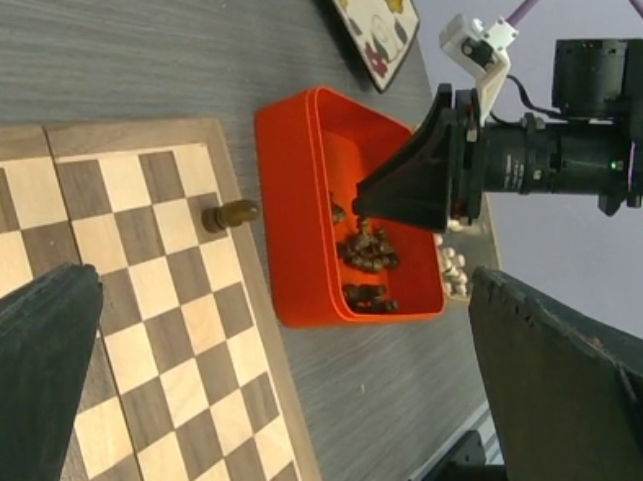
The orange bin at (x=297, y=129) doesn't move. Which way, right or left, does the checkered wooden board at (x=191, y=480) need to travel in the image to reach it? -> right
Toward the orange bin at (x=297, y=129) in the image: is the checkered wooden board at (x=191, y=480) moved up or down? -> up
